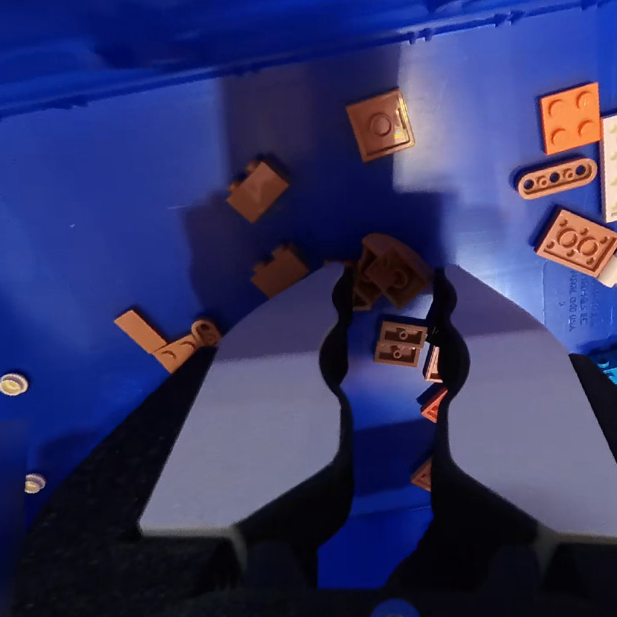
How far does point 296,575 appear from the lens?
0.195 feet

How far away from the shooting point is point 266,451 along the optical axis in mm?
76

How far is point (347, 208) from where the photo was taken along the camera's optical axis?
0.473ft

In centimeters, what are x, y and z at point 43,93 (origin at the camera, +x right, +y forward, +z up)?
(-5.2, 10.8, 4.4)

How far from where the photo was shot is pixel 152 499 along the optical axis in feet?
0.24

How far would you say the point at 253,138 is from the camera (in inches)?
5.41

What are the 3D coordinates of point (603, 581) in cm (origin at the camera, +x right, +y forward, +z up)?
(3.7, 5.3, -3.4)

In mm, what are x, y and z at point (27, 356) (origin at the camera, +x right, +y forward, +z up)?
(-90, 181, -16)

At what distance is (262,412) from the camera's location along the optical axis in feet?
0.27

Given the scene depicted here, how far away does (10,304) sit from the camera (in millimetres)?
171

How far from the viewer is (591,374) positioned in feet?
0.27

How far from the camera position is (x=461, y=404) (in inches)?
3.11
